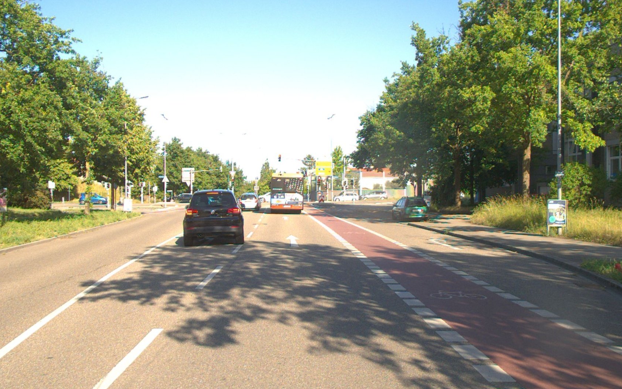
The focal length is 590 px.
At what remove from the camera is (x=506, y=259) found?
15.1 metres

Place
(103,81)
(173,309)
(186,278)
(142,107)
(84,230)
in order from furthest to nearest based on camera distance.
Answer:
(142,107) > (103,81) > (84,230) > (186,278) > (173,309)

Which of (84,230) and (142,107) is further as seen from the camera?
(142,107)

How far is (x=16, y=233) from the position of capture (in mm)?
22118

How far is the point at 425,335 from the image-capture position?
6796 mm

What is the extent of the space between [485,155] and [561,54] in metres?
20.4

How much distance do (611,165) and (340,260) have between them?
29953mm

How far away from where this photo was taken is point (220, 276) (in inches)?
445

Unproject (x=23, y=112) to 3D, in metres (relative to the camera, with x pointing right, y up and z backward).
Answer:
(-11.13, 3.02, -23.03)

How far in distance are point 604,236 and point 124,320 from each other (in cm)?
1586

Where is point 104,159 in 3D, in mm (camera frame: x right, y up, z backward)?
(-15265, 2433, -44041)

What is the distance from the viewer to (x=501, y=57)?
26401 mm

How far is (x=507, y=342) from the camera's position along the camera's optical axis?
21.3ft

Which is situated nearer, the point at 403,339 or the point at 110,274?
the point at 403,339

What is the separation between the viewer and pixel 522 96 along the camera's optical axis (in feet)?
103

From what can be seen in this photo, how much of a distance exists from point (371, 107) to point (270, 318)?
49.2 metres

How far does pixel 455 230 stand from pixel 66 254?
15.2m

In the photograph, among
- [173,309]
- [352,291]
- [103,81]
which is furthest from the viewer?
[103,81]

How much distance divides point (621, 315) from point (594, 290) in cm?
223

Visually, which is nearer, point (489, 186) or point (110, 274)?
point (110, 274)

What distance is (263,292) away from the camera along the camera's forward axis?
9.60m

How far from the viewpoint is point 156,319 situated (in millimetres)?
7443

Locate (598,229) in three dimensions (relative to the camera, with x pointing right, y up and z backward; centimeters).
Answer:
(924, -108, -1913)
